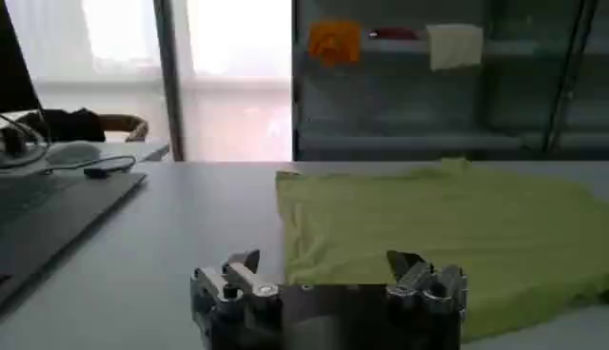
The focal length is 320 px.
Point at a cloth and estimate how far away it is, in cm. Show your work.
Position in the image: (455, 39)
Edge pixels: (430, 47), (482, 44)
Size in pixels = sqrt((482 - 430)**2 + (47 - 44)**2) = 52 px
Physical size ~ 19.7 cm
Depth = focal length * physical size / size in pixels = 320 * 19.7 / 52 = 121.2 cm
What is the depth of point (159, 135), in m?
1.84
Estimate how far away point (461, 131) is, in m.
1.38
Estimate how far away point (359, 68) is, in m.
1.50
